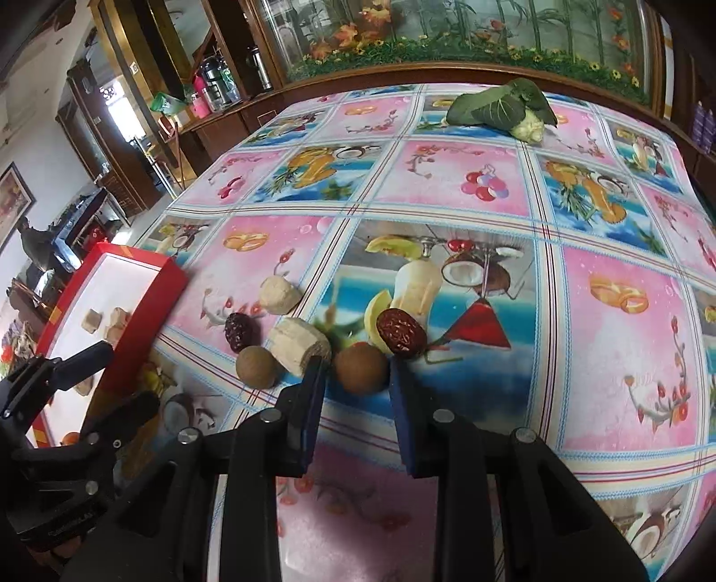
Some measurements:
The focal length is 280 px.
Question: Please determine how far apart point x=194, y=191 and point x=305, y=276 are. I need it in m. Reply in plain English.
Answer: As the crow flies, point x=194, y=191 to point x=305, y=276 is 0.279 metres.

Question: Please determine how far apart point x=226, y=410 and point x=581, y=321 are. I need it in m. Reply in plain English.
Answer: As the crow flies, point x=226, y=410 to point x=581, y=321 is 0.203 metres.

Question: Please determine how far apart point x=425, y=165 and point x=275, y=257 are. I need it in m. Reply in plain English.
Answer: As the crow flies, point x=425, y=165 to point x=275, y=257 is 0.157 metres.

Question: what is distance of point x=226, y=410 to the camera
I need it in m. Reply in plain English.
Answer: Along the camera's viewing axis, point x=226, y=410 is 0.133 metres out.

Question: Find the distance between point x=305, y=276 and the camera. I need it in m. Reply in plain English.
Answer: Along the camera's viewing axis, point x=305, y=276 is 0.180 metres out.

Question: Estimate depth: point x=425, y=165. I need it in m. Reply in plain English.
Answer: The camera sees point x=425, y=165 at a depth of 0.229 metres.

Question: Compute the depth of point x=194, y=191 in camera coordinates. I need it in m. Reply in plain English.
Answer: The range from the camera to point x=194, y=191 is 0.325 metres.

